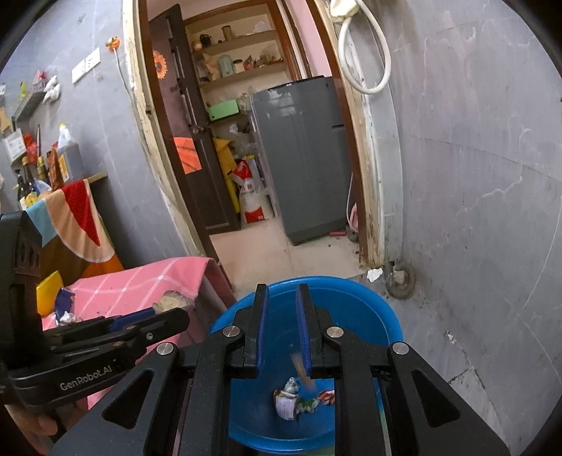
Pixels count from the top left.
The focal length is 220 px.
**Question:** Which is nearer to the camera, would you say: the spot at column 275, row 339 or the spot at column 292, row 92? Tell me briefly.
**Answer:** The spot at column 275, row 339 is the nearer one.

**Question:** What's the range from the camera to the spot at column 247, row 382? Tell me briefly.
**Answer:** 0.319 m or so.

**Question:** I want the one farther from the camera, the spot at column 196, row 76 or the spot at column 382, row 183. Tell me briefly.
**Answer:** The more distant is the spot at column 196, row 76.

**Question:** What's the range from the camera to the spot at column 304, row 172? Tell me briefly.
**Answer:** Approximately 1.058 m.

